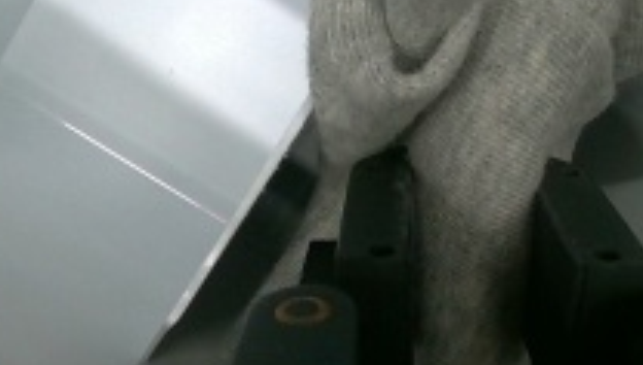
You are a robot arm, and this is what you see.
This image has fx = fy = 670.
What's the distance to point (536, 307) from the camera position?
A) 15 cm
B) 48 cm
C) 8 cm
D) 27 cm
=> C
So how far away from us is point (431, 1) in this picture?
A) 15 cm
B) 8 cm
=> B
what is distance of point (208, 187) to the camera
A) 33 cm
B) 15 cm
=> B
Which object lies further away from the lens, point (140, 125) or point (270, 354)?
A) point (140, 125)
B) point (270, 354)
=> A
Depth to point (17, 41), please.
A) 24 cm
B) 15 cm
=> B
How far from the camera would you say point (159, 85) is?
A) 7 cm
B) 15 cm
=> B
